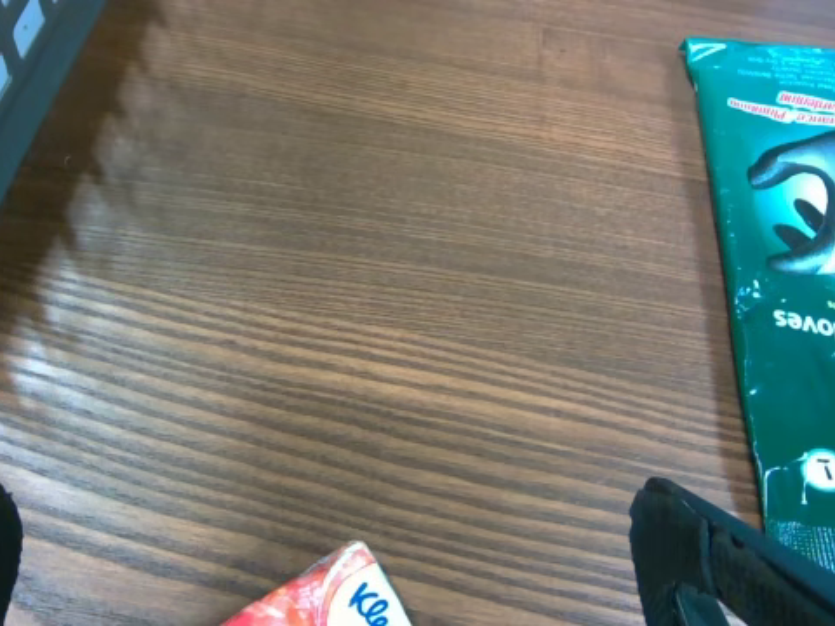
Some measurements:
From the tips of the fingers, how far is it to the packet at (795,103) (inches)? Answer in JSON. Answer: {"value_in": 13.7}
